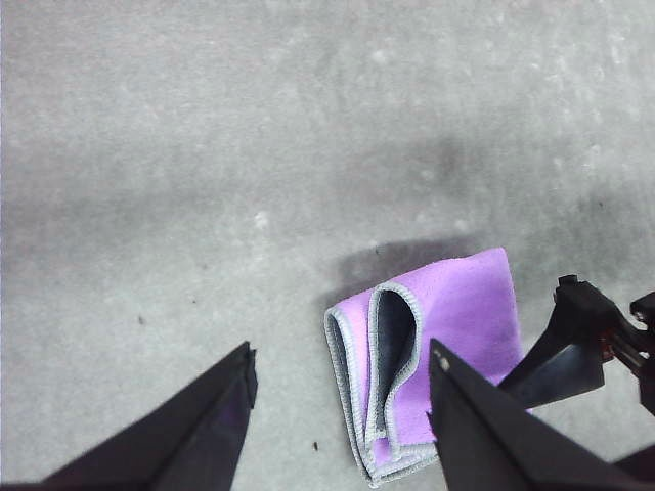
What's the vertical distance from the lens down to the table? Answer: 0.276 m.
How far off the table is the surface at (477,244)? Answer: 0.000 m.
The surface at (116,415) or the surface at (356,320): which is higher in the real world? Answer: The surface at (356,320).
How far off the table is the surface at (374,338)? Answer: 0.027 m.
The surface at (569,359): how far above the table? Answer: 0.098 m.
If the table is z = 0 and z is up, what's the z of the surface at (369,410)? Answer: 0.019 m.
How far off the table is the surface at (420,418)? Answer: 0.015 m.
